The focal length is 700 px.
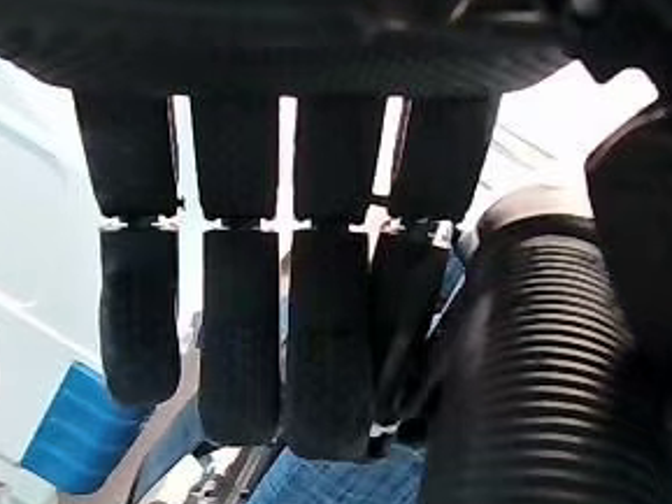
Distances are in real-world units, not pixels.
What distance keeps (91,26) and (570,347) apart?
0.053 m

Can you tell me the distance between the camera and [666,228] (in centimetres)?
6.5

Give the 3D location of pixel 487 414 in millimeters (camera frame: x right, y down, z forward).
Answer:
(14, 15, 63)

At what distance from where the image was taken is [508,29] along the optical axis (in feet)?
0.225

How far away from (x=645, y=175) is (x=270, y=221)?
2.69 inches

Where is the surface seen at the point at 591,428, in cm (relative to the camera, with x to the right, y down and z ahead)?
(2.2, 1.5, 6.0)

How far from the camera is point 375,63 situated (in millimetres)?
74

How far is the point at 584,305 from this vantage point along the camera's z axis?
7.4 centimetres

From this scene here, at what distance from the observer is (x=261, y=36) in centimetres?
6.6

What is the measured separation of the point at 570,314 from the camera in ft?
0.240

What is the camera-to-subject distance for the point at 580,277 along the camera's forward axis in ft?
0.258

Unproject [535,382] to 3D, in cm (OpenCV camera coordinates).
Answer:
(1.8, 1.2, 6.5)

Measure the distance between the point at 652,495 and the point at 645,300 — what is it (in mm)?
20

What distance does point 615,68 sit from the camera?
66mm

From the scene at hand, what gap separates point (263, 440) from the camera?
12.1 centimetres
